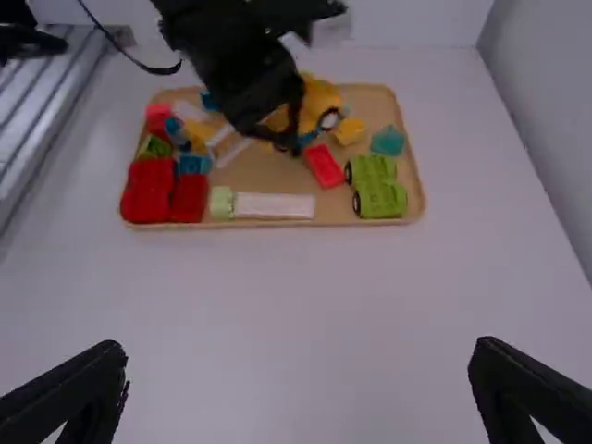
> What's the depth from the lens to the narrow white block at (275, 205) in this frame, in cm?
43.9 centimetres
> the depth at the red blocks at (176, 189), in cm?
44.3 centimetres
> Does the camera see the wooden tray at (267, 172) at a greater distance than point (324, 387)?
Yes
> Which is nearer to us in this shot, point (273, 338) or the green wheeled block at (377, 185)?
Point (273, 338)
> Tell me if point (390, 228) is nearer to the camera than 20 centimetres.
No
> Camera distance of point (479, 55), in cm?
65.0 centimetres
